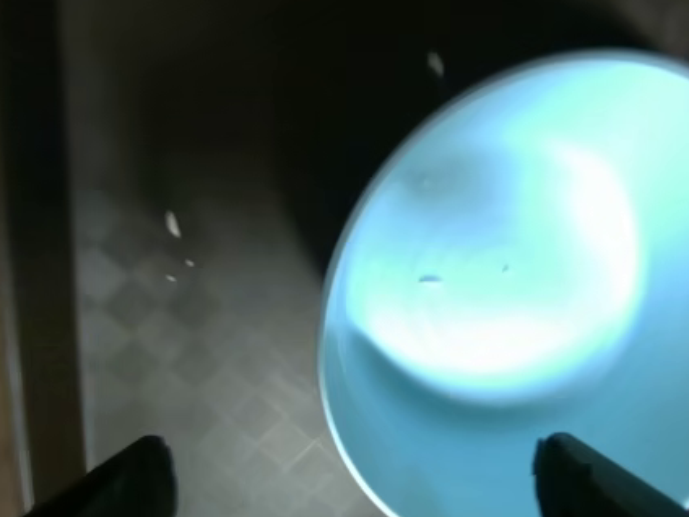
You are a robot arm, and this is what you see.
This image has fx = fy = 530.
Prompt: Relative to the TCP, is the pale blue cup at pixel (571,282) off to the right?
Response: yes

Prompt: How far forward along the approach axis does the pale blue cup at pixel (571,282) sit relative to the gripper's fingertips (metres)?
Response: 0.079

